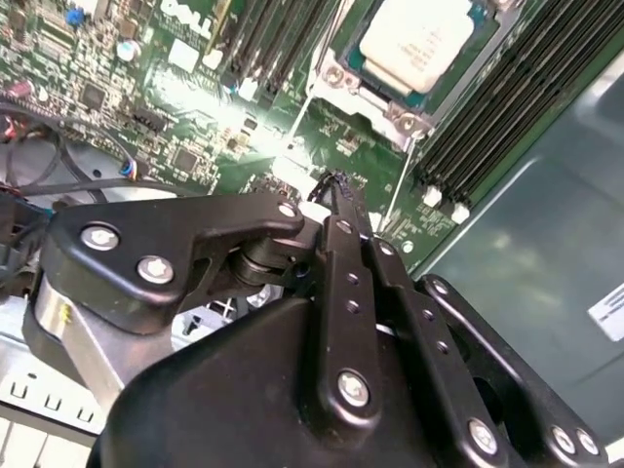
[INFO] larger camera distance point (52, 432) or point (609, 336): point (52, 432)
[INFO] nearest pick (the cpu seen at (417, 42), the motherboard seen at (337, 133)): the cpu
[INFO] distance camera to point (479, 185): 22.5 cm
[INFO] how much farther point (363, 39) is than point (357, 215): 3.5 cm
[INFO] depth to point (38, 100): 21.4 cm
